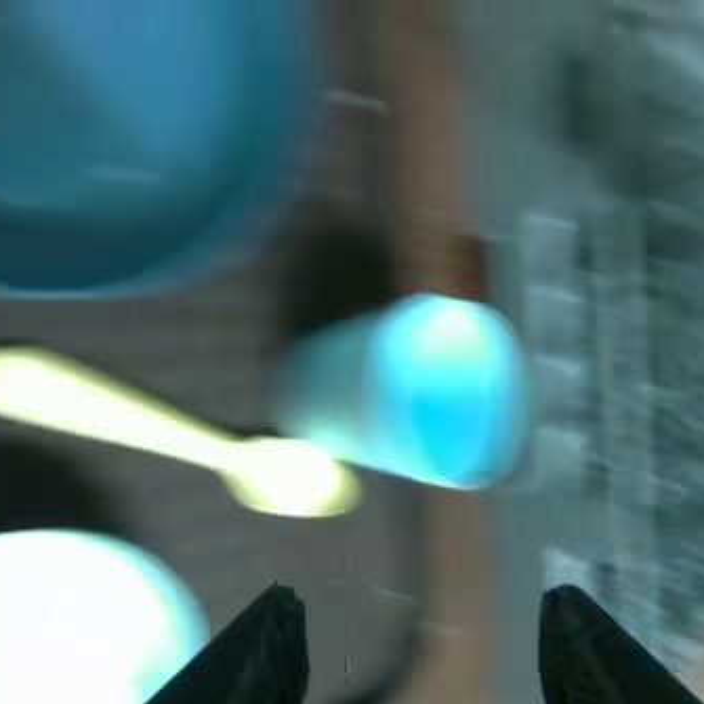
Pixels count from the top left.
(1) Could a parallel gripper set to 20 centimetres close around the light-blue cup? (Y/N)
Solution: Y
